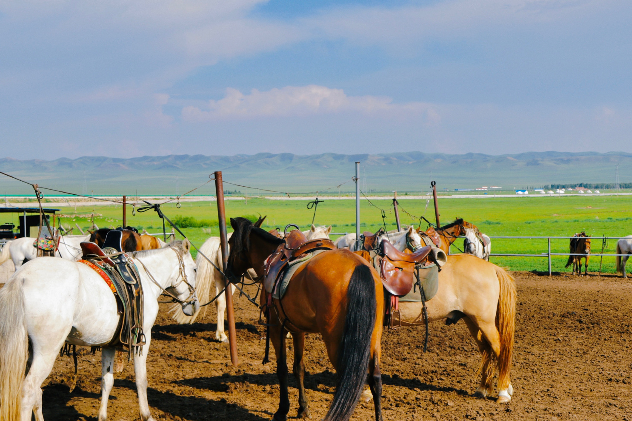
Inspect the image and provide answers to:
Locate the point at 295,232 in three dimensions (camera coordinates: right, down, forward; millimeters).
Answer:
(-220, 245, 5973)

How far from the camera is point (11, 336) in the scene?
426 cm

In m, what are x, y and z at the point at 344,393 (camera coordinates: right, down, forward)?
(0.24, 1.54, 4.48)

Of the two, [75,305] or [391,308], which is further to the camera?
[391,308]

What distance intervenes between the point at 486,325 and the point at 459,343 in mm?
2902

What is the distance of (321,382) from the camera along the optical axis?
6909 millimetres

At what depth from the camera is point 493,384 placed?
20.3ft

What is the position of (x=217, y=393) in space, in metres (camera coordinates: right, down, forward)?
(-1.17, 2.19, 6.47)

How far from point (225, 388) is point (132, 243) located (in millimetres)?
4557

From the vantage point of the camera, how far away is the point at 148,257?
575 cm

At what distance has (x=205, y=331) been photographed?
1020 cm

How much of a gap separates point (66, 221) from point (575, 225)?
40.6 metres

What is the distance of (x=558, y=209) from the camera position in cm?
7079

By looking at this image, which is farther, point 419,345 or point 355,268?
point 419,345

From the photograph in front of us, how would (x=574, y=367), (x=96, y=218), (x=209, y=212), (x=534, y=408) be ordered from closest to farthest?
(x=534, y=408)
(x=574, y=367)
(x=96, y=218)
(x=209, y=212)

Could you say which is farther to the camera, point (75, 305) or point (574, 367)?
point (574, 367)

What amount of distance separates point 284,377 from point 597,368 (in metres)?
4.53

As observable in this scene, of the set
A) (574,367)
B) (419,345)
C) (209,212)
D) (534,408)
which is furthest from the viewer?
(209,212)

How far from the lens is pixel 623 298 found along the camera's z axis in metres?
12.3

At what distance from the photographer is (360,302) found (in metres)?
4.60

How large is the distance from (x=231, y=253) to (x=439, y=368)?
333 centimetres

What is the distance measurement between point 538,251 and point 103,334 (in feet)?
78.9

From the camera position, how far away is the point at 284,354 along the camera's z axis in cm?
566
